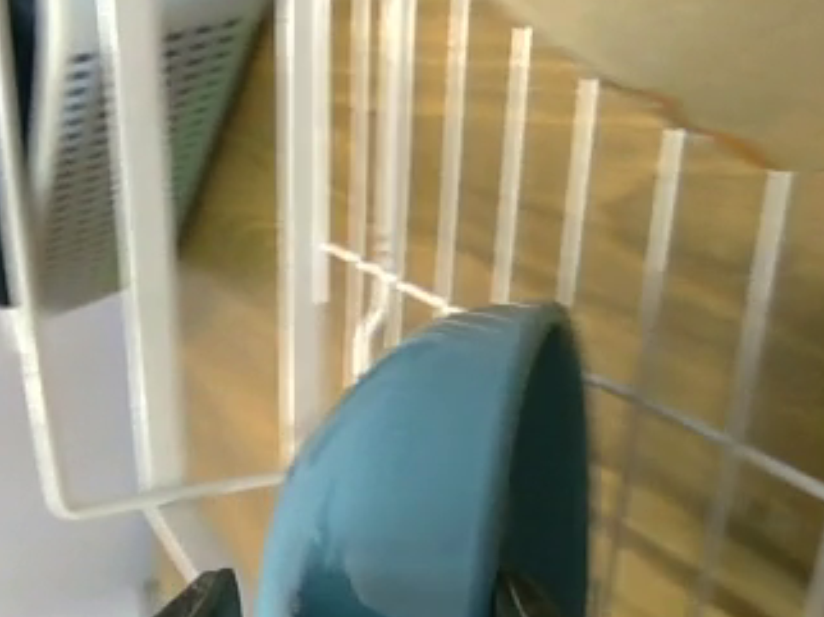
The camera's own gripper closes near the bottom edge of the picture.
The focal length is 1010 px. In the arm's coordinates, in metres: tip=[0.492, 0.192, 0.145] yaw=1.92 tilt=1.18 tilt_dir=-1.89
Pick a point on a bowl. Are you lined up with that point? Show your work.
Bowl: pixel (443, 474)
Where the gripper would land if it went straight down: (362, 593)
Gap right in the image ≈ 0.003 m
Gap up in the image ≈ 0.018 m
Image right, in the arm's axes = (cos(yaw), sin(yaw)) = (cos(1.92), sin(1.92)) = (-0.342, 0.940)
Image up, in the arm's axes = (-sin(yaw), cos(yaw)) = (-0.940, -0.342)
Move = gap right · image right + gap up · image up = 0.003 · (-0.342, 0.940) + 0.018 · (-0.940, -0.342) = (-0.018, -0.003) m
New position = tip + move = (0.492, 0.192) + (-0.018, -0.003) = (0.474, 0.189) m
Distance to move = √((-0.018)² + (-0.003)²) = 0.018 m
Lined up (within 0.02 m)? 0.018 < 0.02, so yes
